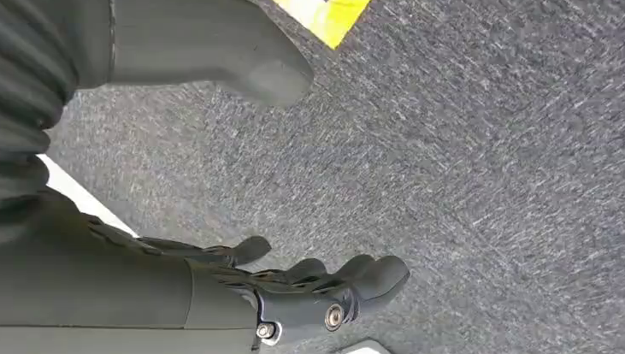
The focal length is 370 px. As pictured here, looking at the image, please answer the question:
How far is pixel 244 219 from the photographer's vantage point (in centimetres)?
100.3

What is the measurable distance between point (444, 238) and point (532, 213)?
17.1 centimetres

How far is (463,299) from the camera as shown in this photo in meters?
0.82

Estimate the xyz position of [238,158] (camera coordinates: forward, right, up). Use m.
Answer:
(0.894, -0.180, 0.044)

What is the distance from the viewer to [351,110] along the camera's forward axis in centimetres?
69.6

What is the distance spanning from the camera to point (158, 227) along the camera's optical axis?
4.033ft

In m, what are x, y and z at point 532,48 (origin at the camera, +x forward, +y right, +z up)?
(0.525, 0.312, 0.183)

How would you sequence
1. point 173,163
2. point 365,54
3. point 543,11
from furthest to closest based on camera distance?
1. point 173,163
2. point 365,54
3. point 543,11

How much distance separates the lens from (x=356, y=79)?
659 millimetres

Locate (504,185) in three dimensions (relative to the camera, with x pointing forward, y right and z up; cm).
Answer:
(64.6, 33.5, -1.6)

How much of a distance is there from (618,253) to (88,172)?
1.43 metres

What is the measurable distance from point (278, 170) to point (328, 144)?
158 millimetres

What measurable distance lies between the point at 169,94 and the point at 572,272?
0.92 metres

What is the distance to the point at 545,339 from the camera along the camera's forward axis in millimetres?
781

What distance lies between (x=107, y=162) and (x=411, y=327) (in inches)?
40.33

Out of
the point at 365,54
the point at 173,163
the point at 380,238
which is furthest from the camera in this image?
the point at 173,163

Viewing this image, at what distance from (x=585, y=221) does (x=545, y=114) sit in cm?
20.6

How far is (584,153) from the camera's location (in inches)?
22.36

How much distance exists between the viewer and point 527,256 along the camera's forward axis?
0.70 metres

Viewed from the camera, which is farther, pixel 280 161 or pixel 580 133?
pixel 280 161

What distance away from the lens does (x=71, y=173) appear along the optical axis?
51.14 inches

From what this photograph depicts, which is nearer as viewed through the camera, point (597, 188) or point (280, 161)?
point (597, 188)

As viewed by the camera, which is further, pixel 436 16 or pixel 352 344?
pixel 352 344
